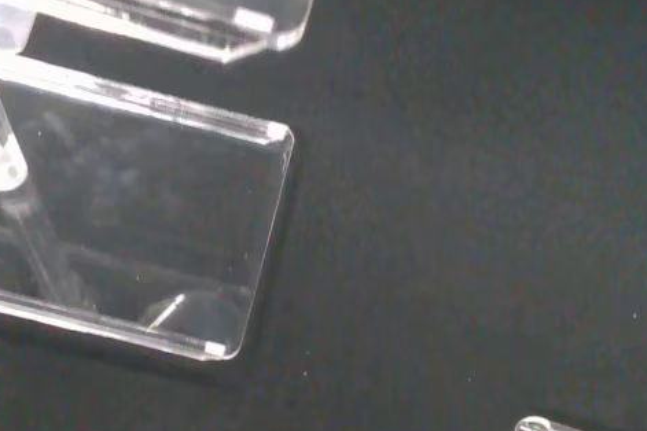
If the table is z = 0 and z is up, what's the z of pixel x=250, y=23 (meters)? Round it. approximately 0.18 m
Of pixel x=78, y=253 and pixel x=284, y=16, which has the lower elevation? pixel x=78, y=253
